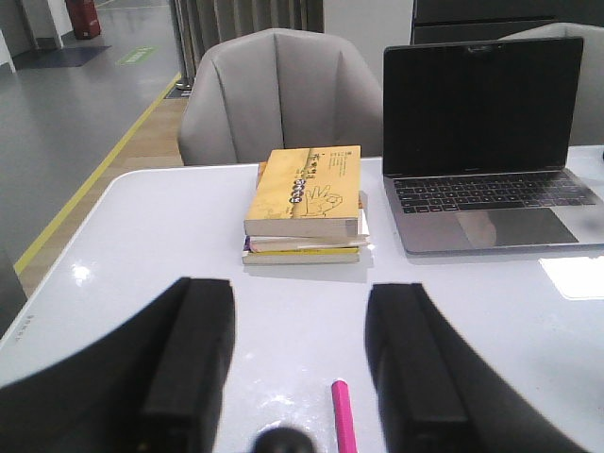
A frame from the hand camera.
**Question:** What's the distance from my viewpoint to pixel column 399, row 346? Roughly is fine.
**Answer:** 3 inches

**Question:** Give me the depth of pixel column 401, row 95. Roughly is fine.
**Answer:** 29 inches

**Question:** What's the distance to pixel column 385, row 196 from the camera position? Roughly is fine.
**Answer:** 29 inches

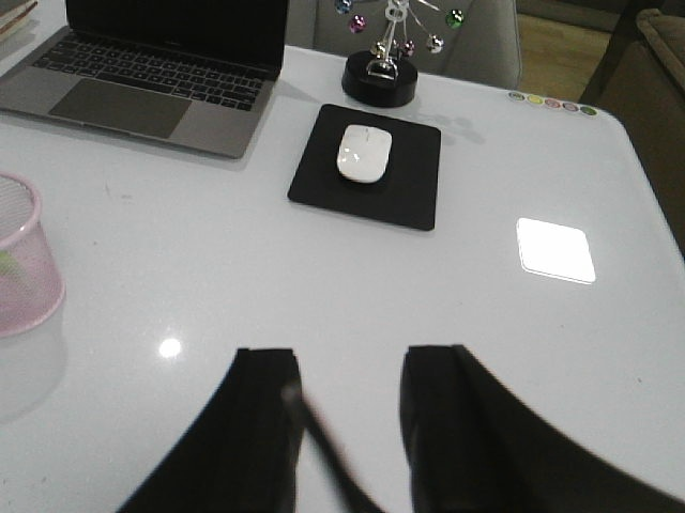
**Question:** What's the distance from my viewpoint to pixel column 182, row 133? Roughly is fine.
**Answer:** 24 inches

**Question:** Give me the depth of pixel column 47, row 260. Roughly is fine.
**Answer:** 16 inches

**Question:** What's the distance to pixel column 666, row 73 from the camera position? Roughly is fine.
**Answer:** 52 inches

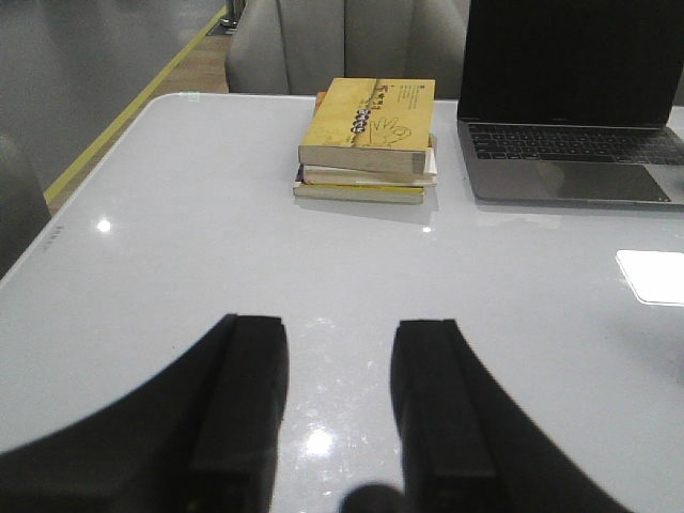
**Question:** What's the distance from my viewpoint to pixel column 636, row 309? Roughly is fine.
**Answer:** 19 inches

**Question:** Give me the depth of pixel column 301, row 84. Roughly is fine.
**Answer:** 43 inches

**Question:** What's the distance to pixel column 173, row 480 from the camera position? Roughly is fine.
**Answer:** 3 inches

